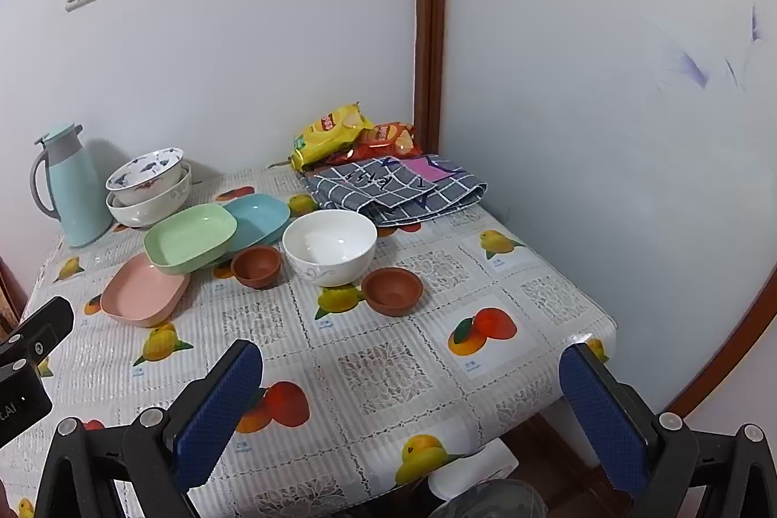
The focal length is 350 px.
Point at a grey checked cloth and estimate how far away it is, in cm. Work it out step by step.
Pixel: (418, 196)
Opposite edges: (316, 202), (478, 178)
Span in the image = sqrt((478 - 316)^2 + (202 - 178)^2) = 164 px
Actual span ≈ 28.3 cm
Distance = focal length * actual span / span in the image = 350 * 28.3 / 164 = 60.4 cm
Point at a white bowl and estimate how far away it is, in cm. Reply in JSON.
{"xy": [329, 247], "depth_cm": 48.6}
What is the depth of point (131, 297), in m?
0.39
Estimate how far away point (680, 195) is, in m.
0.39
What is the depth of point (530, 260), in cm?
49.3
